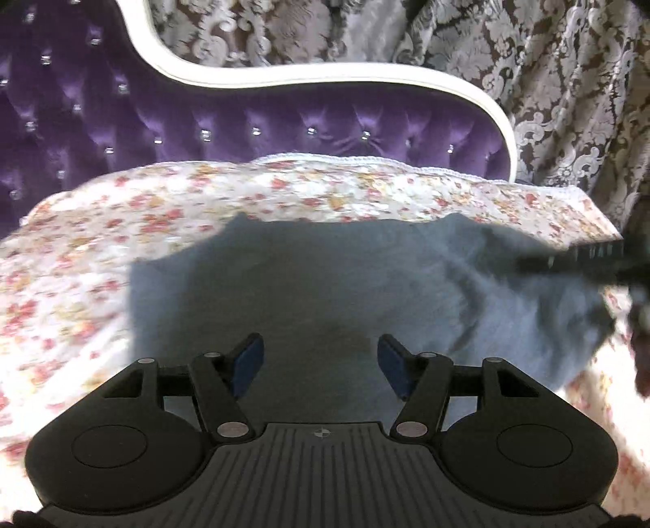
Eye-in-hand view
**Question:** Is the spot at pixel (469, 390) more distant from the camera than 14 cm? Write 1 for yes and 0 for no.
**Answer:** 0

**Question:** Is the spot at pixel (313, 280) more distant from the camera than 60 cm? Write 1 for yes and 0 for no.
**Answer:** 0

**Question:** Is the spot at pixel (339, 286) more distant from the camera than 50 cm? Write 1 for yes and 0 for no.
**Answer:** 0

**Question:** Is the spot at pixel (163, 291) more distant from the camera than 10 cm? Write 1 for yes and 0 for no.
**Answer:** 1

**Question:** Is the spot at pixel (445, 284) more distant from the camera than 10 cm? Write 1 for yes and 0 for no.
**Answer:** 1

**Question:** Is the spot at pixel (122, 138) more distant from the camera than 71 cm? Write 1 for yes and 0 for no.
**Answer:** 0

